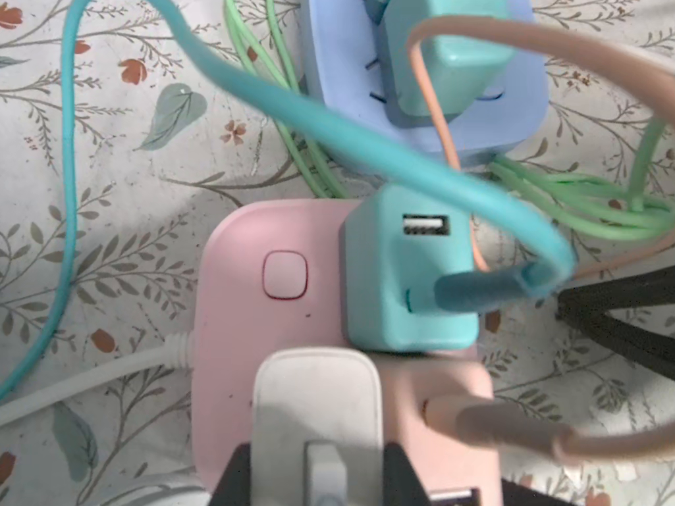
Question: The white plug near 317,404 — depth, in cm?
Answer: 8 centimetres

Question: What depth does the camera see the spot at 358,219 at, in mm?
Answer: 122 millimetres

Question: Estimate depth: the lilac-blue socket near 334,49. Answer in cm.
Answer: 17 centimetres

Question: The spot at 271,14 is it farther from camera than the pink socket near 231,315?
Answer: Yes

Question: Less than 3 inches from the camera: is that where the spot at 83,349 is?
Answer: No

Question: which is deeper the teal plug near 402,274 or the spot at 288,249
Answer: The spot at 288,249

